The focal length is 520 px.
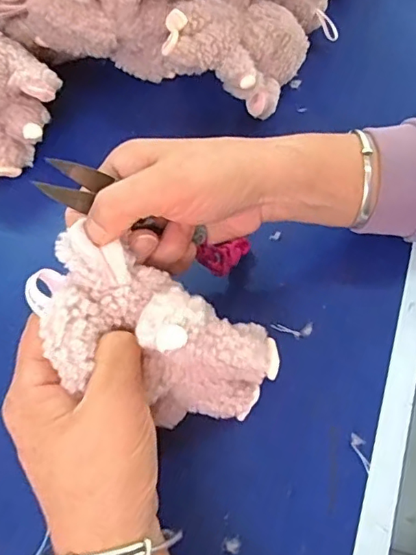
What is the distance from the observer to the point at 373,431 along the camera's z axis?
0.33 meters

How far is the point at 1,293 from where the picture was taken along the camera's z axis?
413 mm

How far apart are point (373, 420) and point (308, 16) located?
0.34 m

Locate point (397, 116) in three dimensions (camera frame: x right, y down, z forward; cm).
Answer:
(16.9, -14.3, 42.2)

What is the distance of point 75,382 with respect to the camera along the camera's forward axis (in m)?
0.28

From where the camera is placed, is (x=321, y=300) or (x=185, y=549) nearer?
(x=185, y=549)

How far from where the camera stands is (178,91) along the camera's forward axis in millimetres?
460

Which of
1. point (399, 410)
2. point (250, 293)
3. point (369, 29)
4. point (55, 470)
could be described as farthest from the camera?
point (369, 29)

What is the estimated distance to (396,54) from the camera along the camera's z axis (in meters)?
0.45

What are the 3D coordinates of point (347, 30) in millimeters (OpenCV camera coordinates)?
(135, -239, 453)

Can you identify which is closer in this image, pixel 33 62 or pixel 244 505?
pixel 244 505

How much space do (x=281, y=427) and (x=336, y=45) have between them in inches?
13.31

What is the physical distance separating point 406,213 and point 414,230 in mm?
18

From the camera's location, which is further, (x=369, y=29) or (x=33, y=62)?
(x=369, y=29)

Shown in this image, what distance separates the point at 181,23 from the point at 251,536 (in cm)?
35.6

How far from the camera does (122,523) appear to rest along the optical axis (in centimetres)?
26.0

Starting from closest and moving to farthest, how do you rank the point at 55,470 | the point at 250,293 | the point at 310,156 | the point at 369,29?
1. the point at 55,470
2. the point at 310,156
3. the point at 250,293
4. the point at 369,29

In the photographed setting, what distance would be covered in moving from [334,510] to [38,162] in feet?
1.10

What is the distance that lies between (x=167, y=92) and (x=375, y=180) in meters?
0.23

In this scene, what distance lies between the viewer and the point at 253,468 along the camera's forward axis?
1.095 feet

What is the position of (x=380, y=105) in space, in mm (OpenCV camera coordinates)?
(156, -155, 430)

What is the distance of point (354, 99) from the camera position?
43.6cm

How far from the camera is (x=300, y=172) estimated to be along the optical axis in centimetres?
29.7
